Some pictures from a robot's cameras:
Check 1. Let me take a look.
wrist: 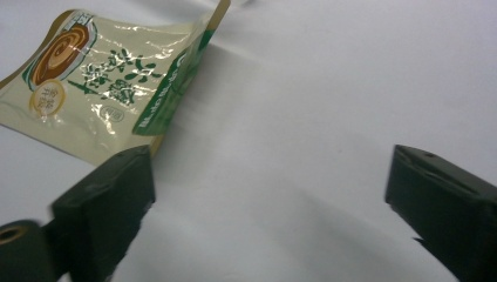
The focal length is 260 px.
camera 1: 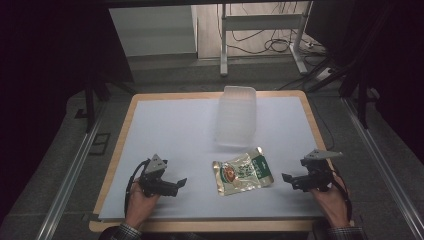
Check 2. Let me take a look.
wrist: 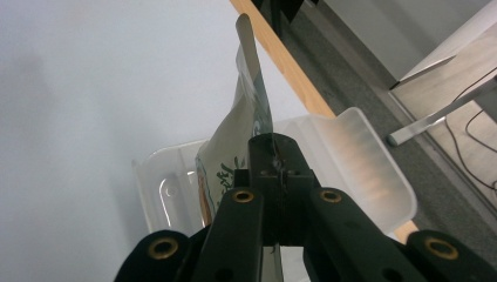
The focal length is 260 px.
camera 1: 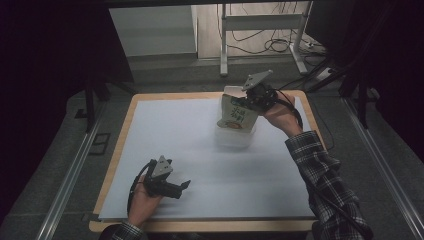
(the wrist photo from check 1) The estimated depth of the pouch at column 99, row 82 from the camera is 7.3 inches.
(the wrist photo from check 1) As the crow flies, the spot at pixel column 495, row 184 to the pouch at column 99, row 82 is 10.0 inches.
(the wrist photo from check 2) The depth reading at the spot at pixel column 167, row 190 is 10.7 inches.
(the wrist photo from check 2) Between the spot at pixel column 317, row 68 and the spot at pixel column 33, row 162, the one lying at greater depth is the spot at pixel column 317, row 68.
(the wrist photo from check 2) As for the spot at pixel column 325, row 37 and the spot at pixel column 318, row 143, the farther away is the spot at pixel column 325, row 37.
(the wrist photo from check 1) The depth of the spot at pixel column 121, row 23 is 8.2 inches.
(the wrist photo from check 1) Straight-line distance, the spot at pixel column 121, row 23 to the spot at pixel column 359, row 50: 7.5 inches.
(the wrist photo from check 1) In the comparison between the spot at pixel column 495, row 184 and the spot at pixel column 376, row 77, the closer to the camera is the spot at pixel column 495, row 184.
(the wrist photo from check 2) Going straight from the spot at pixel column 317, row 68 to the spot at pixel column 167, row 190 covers 54.5 inches.
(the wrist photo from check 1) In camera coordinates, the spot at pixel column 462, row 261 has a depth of 2.5 inches.
